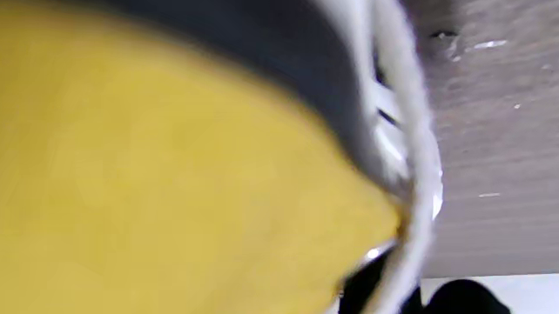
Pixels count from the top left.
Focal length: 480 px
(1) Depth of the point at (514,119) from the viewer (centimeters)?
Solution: about 13.9 centimeters
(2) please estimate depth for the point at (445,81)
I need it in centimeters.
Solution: about 12.1 centimeters
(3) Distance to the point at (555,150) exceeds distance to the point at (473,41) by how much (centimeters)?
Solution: about 5.1 centimeters
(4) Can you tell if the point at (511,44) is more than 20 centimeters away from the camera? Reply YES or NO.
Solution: NO
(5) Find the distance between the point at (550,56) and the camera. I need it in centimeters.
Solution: about 11.0 centimeters
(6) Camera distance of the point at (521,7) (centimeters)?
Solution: about 9.6 centimeters
